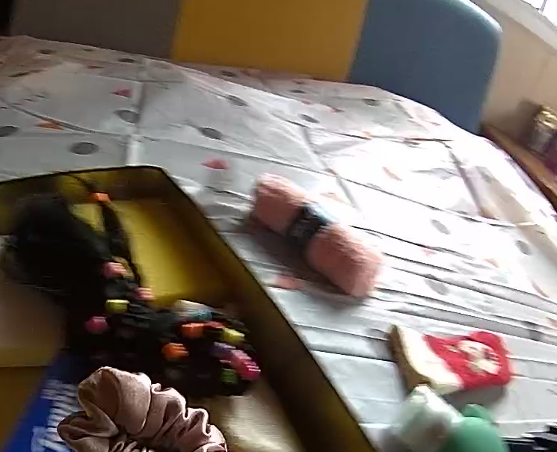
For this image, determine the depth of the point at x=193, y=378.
0.19m
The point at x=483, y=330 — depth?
0.40m
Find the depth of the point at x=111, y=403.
0.10m
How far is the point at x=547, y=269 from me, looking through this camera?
0.60m
